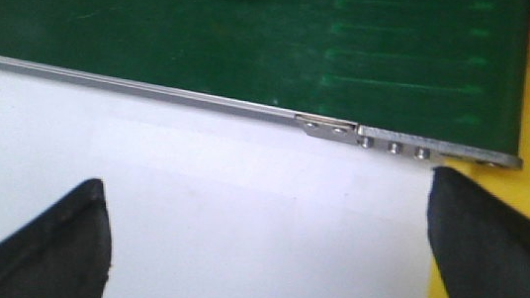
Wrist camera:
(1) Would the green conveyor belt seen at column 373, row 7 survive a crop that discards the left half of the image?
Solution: yes
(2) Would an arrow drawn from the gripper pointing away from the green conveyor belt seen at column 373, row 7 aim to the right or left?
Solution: left
